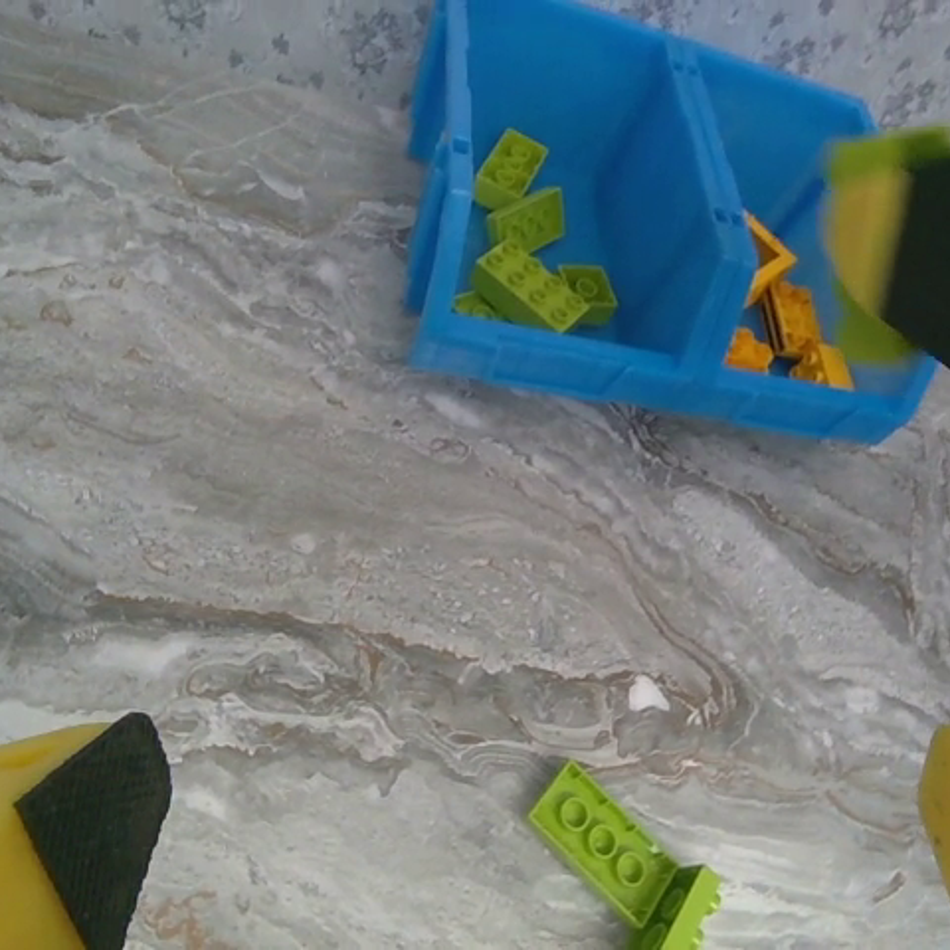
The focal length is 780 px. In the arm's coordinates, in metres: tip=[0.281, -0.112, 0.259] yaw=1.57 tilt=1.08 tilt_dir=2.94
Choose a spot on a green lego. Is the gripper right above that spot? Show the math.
Green lego: pixel (604, 844)
Spot straight below the gripper: (305, 923)
Error right in the image: about 0.119 m
Error up in the image: about 0.033 m
Image right, in the arm's axes = (cos(yaw), sin(yaw)) = (cos(1.57), sin(1.57)) = (0.001, 1.000)
Image up, in the arm's axes = (-sin(yaw), cos(yaw)) = (-1.000, 0.001)
Move = error right * image right + error up * image up = 0.119 * (0.001, 1.000) + 0.033 * (-1.000, 0.001) = (-0.033, 0.119) m
Target = tip + move = (0.281, -0.112) + (-0.033, 0.119) = (0.248, 0.007) m
Distance to move = sqrt((-0.033)^2 + 0.119^2) = 0.123 m
Lined up (within 0.02 m)? 0.123 >= 0.02, so no
